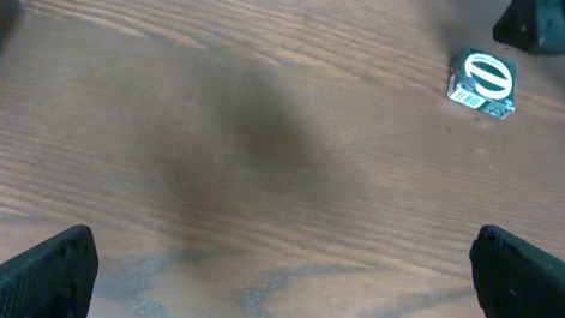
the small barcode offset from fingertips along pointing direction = 30.3 cm.
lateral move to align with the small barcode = Right by 19.4 cm.
